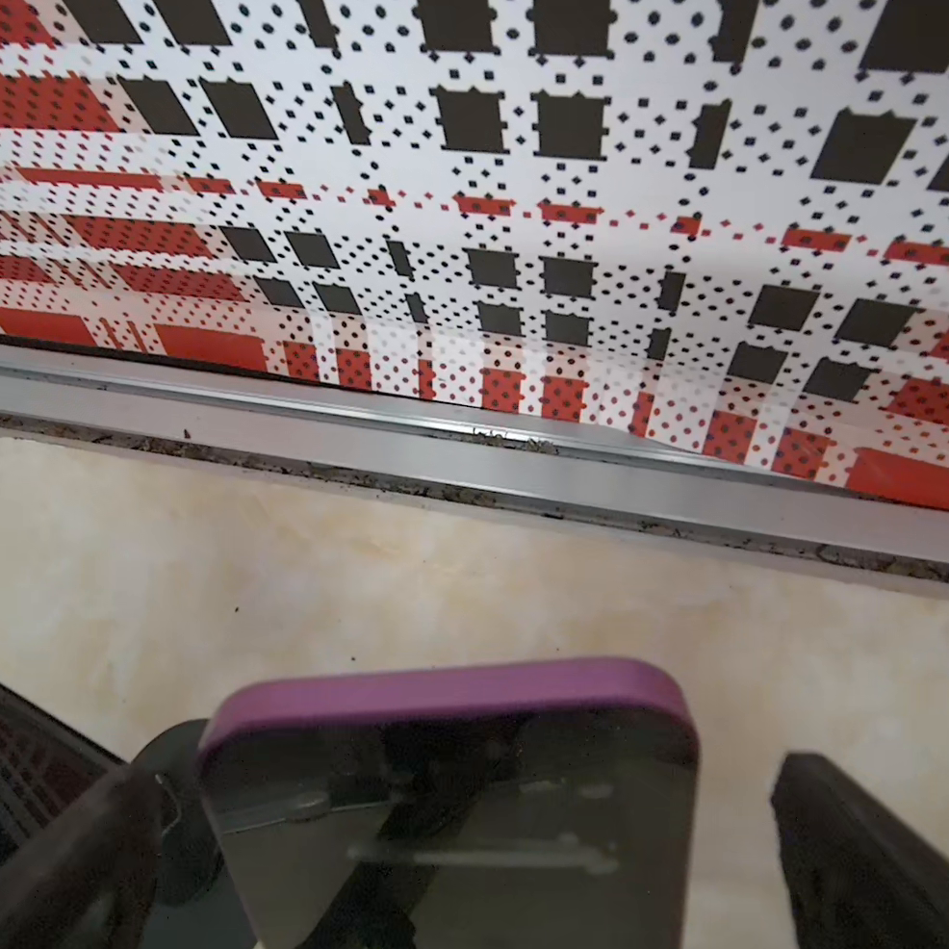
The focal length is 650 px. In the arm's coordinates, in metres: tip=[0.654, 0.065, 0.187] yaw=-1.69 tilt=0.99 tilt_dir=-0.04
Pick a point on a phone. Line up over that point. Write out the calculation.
Phone: at (450, 818)
Going straight down, the gripper lands at: (458, 815)
Error right in the image ≈ -0.001 m
Error up in the image ≈ 0.000 m
Image right, in the arm's axes = (cos(yaw), sin(yaw)) = (cos(-1.69), sin(-1.69)) = (-0.119, -0.993)
Image up, in the arm's axes = (-sin(yaw), cos(yaw)) = (0.993, -0.119)
Move = error right × image right + error up × image up = -0.001 × (-0.119, -0.993) + 0.000 × (0.993, -0.119) = (0.000, 0.001) m
Target = tip + move = (0.654, 0.065) + (0.000, 0.001) = (0.654, 0.066) m
Distance to move = √(0.000² + 0.001²) = 0.001 m
Lined up before moving (within 0.02 m)? 0.001 < 0.02, so yes
